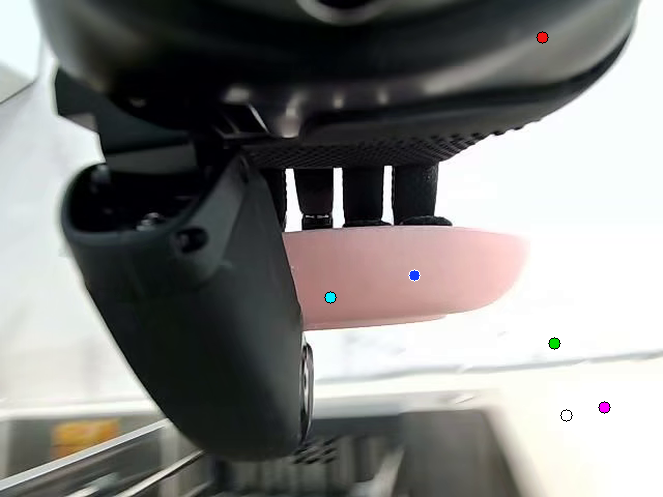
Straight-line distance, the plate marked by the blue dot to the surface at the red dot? ~0.055 m.
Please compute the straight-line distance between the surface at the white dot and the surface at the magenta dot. ~0.047 m.
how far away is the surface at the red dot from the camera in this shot ~0.041 m.
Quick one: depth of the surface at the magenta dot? ~0.317 m.
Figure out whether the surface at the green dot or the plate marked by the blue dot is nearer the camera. The plate marked by the blue dot.
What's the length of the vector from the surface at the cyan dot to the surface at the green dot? ~0.439 m.
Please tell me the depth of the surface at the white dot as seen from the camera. ~0.309 m.
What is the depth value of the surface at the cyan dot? ~0.083 m.
